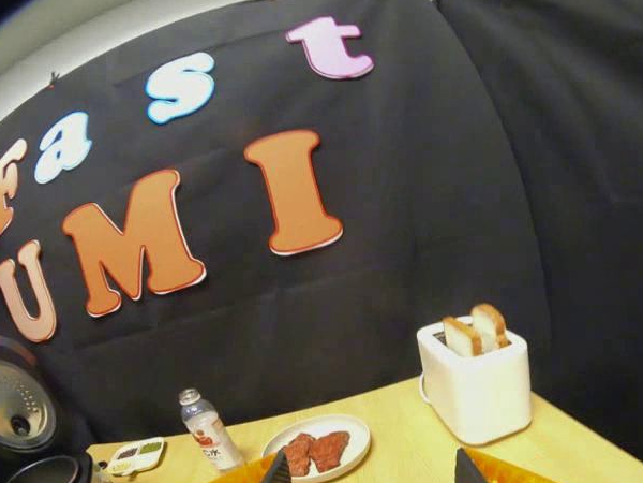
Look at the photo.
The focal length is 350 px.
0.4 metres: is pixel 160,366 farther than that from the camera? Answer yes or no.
Yes
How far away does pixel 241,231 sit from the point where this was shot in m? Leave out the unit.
0.74
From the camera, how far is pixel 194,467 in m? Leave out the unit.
0.50
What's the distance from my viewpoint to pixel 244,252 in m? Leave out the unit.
0.74
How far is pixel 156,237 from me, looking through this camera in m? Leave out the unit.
0.73
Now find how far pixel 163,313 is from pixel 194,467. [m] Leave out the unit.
0.40
